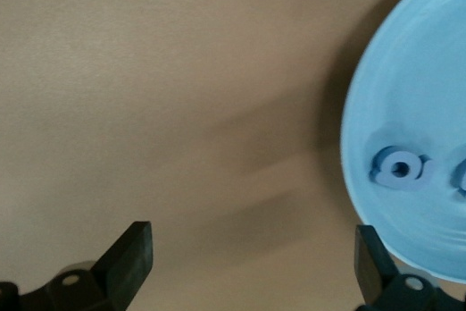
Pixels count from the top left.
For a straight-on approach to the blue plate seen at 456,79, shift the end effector 11.0 centimeters to the right and 7.7 centimeters up.
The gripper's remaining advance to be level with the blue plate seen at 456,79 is 3.3 centimeters.
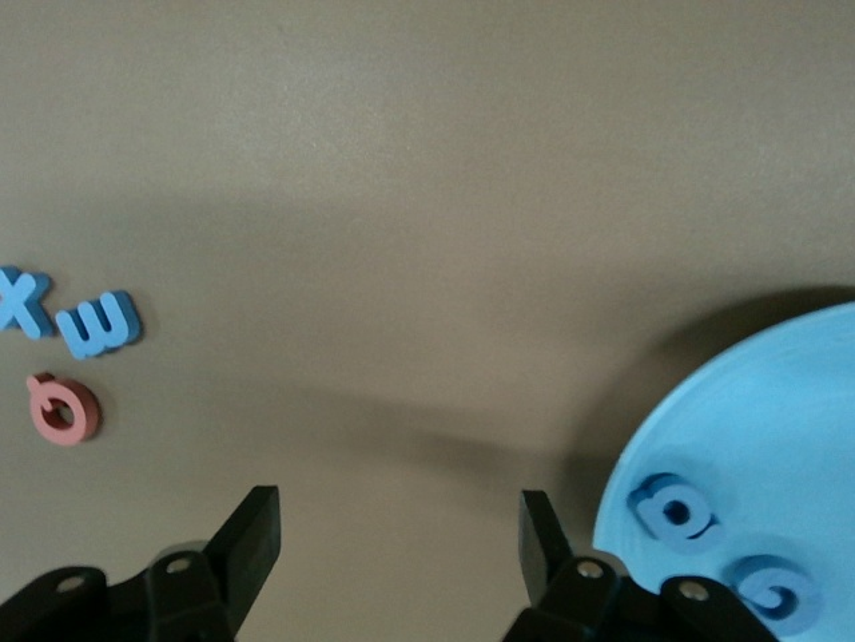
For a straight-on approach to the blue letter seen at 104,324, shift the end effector 14.1 centimeters to the left and 5.7 centimeters up.
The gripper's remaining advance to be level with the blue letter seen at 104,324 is 7.8 centimeters.
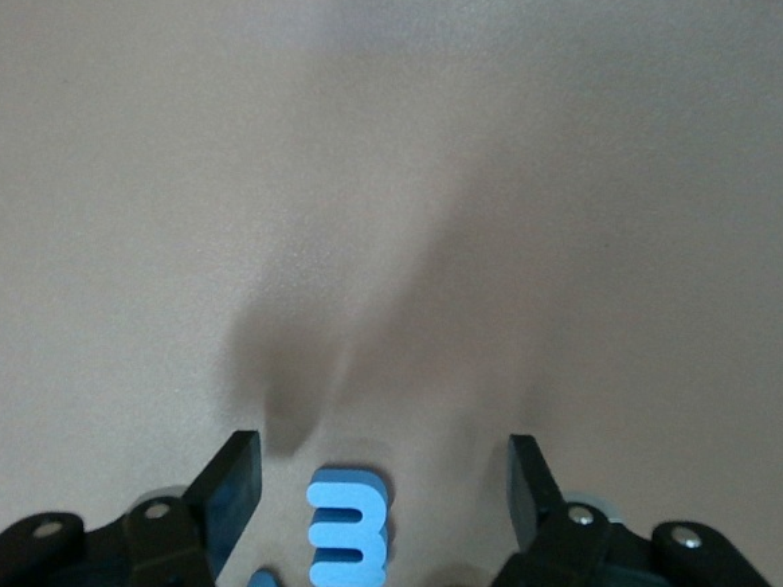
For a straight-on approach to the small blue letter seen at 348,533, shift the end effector 1.0 centimeters to the left and 1.8 centimeters down.
